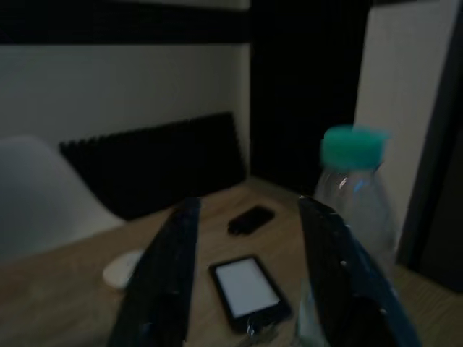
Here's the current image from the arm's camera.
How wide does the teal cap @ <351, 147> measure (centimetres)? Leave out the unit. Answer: 3.1
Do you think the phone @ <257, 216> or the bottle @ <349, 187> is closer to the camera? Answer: bottle
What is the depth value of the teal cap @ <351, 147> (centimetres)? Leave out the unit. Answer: 14.8
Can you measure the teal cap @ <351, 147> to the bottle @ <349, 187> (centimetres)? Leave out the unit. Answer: 2.1
